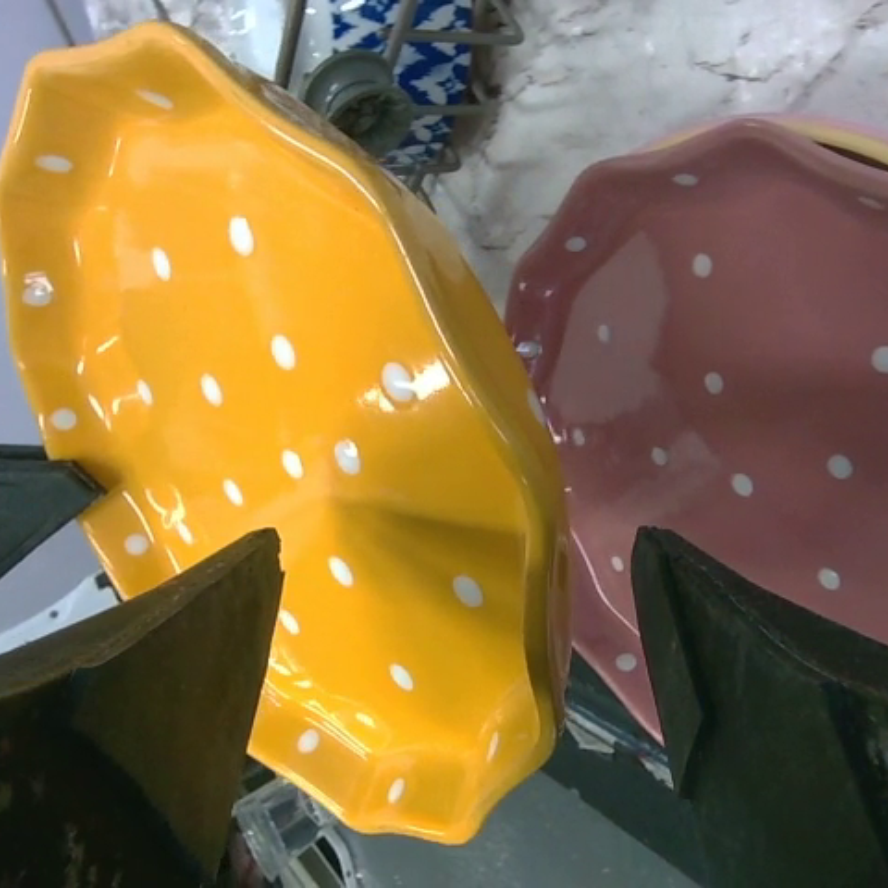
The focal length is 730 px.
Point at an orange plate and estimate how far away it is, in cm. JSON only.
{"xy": [258, 341], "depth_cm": 16.4}
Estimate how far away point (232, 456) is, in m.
0.19
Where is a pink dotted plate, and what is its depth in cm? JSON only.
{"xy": [805, 369], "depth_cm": 18.2}
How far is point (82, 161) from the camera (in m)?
0.17
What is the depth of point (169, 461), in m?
0.22
